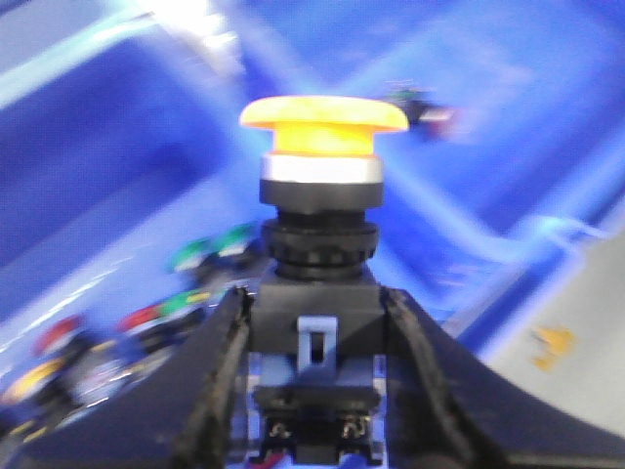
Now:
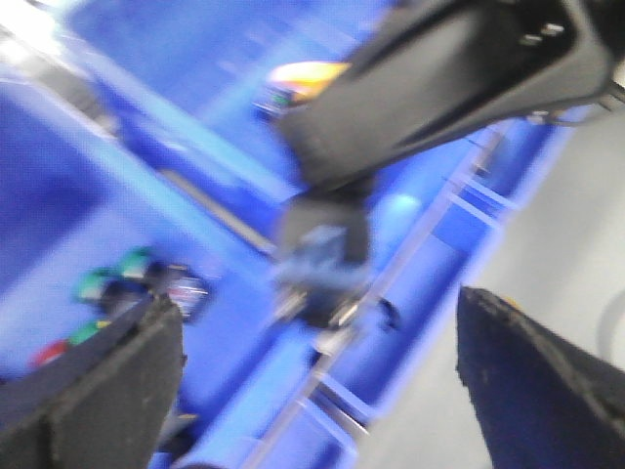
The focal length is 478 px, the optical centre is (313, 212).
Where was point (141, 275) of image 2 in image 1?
[238, 253]
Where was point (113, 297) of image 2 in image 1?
[211, 271]
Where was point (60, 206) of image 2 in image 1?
[167, 170]
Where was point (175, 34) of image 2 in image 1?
[308, 16]
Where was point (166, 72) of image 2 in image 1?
[290, 53]
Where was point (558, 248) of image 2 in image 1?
out of view
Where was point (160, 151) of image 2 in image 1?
hidden
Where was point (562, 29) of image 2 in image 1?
out of view
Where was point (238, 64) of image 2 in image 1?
[358, 56]
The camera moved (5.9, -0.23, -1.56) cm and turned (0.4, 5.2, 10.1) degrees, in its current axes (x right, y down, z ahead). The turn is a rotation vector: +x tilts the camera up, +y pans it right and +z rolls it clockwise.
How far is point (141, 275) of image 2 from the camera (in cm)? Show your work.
In image 1: (238, 253)
Lens distortion: small
Corrected for the turn = (238, 253) rotated by (-0.4, -5.2, -10.1) degrees = (202, 274)
Disparity in x = 202 - 141 = 61 px
Pixels from centre = 202 - 313 = -111 px
Depth = (focal length * move right - pixels from centre * move ahead) / disparity = (478 * 5.9 - (-111) * (-1.56)) / 61 = (2820.2 - 173.16) / 61 = 2647.04 / 61 = 43.4 cm
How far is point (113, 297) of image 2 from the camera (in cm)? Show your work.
In image 1: (211, 271)
Lens distortion: small
Corrected for the turn = (211, 271) rotated by (-0.4, -5.2, -10.1) degrees = (177, 297)
Disparity in x = 177 - 113 = 64 px
Pixels from centre = 177 - 313 = -136 px
Depth = (focal length * move right - pixels from centre * move ahead) / disparity = (478 * 5.9 - (-136) * (-1.56)) / 64 = (2820.2 - 212.16) / 64 = 2608.04 / 64 = 40.8 cm
